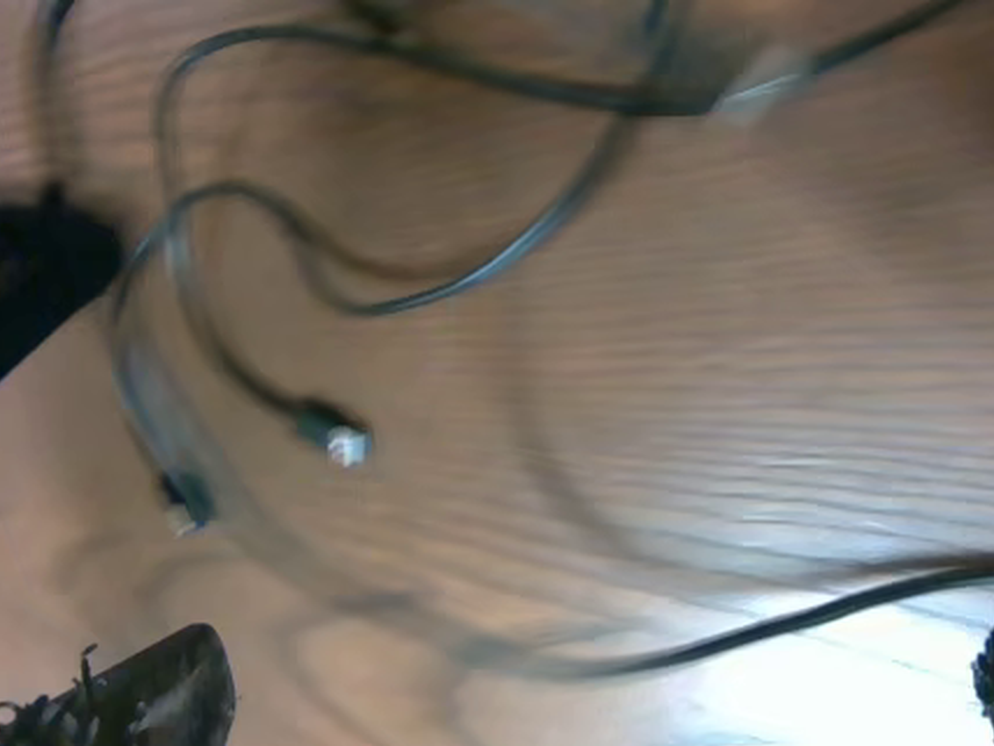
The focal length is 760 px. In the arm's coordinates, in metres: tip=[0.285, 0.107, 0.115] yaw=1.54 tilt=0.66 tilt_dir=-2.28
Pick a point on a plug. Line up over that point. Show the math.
Plug: pixel (340, 433)
Spot straight below the gripper: (830, 533)
Error right in the image ~ -0.194 m
Error up in the image ~ 0.020 m
Image right, in the arm's axes = (cos(yaw), sin(yaw)) = (cos(1.54), sin(1.54)) = (0.031, 1.000)
Image up, in the arm's axes = (-sin(yaw), cos(yaw)) = (-1.000, 0.031)
Move = error right * image right + error up * image up = -0.194 * (0.031, 1.000) + 0.020 * (-1.000, 0.031) = (-0.026, -0.193) m
Goal = tip + move = (0.285, 0.107) + (-0.026, -0.193) = (0.259, -0.086) m
Distance to move = sqrt((-0.026)**2 + (-0.193)**2) = 0.195 m
Already lined up (within 0.02 m)? 0.195 >= 0.02, so no
